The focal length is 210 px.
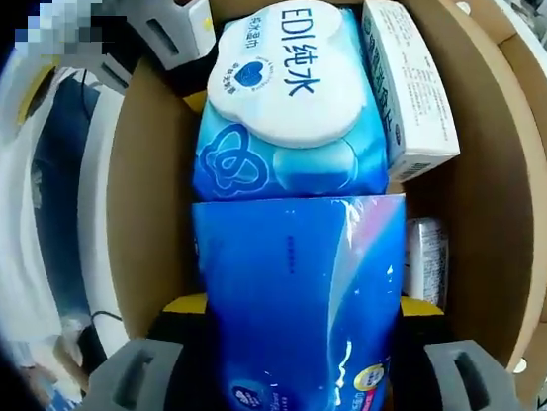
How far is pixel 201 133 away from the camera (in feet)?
0.318

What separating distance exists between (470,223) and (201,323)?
0.128 m

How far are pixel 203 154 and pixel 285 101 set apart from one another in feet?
0.151

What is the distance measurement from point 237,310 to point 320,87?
9.9 centimetres

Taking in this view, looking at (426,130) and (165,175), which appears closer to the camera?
(426,130)

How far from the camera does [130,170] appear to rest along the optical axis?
0.255ft

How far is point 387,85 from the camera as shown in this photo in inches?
2.91

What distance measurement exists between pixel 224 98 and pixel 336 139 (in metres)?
0.055

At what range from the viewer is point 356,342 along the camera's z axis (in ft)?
0.224

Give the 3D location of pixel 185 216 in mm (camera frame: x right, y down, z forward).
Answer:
(-52, 6, 115)

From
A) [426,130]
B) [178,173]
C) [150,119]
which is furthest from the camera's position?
[178,173]

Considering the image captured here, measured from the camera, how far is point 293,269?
74mm

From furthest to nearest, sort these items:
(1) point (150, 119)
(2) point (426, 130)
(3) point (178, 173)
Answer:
(3) point (178, 173) → (1) point (150, 119) → (2) point (426, 130)

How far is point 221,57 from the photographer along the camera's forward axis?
9.0 cm

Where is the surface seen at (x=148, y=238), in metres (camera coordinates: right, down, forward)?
(-0.061, 0.016, 0.088)

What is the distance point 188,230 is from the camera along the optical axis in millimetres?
117

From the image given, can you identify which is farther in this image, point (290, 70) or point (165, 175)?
point (165, 175)

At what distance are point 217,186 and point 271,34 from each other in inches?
3.44

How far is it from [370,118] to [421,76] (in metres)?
0.036

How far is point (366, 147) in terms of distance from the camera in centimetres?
7.9

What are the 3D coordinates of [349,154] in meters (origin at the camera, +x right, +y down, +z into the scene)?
(0.031, -0.021, 0.080)

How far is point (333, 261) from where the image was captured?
7.1 cm
